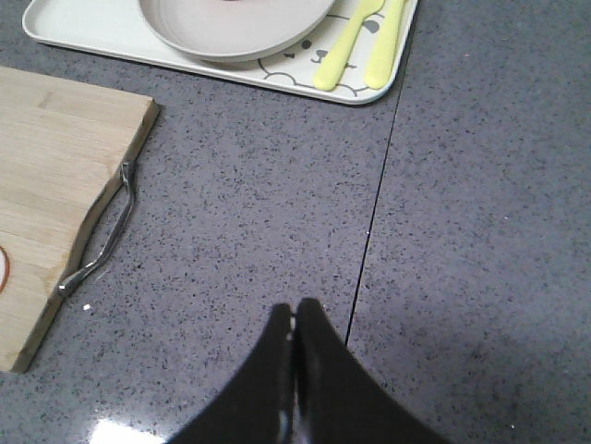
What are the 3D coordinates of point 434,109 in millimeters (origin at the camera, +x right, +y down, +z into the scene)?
(120, -86, 387)

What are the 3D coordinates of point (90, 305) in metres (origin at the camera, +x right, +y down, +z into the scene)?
(-0.151, 0.070, 0.341)

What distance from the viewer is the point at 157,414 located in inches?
12.00

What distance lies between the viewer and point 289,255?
34.3cm

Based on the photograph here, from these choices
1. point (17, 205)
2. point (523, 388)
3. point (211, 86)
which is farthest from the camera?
point (211, 86)

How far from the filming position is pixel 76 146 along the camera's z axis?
0.384 metres

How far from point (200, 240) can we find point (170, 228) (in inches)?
1.10

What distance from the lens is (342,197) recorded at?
0.360 meters

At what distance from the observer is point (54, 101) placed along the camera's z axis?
40.7 centimetres

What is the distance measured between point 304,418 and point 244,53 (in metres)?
0.357

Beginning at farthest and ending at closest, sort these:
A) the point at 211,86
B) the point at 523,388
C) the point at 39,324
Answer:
the point at 211,86, the point at 39,324, the point at 523,388

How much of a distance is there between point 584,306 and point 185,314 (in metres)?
0.277

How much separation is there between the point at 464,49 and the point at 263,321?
0.297m

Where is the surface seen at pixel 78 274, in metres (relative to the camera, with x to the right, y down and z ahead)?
(-0.160, 0.047, 0.342)

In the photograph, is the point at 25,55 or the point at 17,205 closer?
the point at 17,205

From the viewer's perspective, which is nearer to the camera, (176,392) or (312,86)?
(176,392)

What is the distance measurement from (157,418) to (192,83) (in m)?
0.281

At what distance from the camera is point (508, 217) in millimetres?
341

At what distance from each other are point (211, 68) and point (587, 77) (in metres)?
0.326

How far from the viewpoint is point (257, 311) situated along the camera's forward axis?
0.328 metres

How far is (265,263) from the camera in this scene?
342 millimetres

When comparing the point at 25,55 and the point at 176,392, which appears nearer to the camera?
the point at 176,392

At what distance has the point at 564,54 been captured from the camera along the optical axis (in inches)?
15.75
